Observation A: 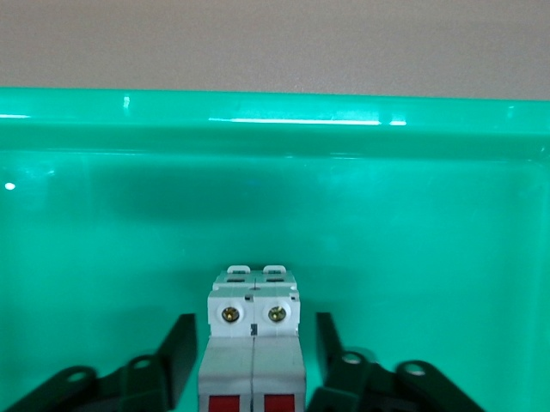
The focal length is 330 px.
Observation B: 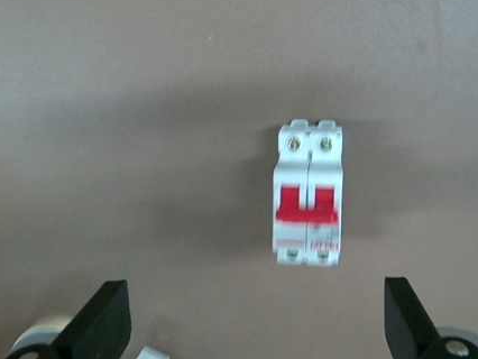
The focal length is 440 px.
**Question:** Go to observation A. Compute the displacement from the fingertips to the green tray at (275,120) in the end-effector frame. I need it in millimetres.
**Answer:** The green tray at (275,120) is 10 millimetres right, 98 millimetres up and 17 millimetres back.

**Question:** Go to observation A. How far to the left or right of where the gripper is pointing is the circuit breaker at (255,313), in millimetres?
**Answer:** 2 millimetres right to line up with the circuit breaker at (255,313).

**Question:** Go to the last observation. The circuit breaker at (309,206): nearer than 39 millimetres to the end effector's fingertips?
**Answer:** No.

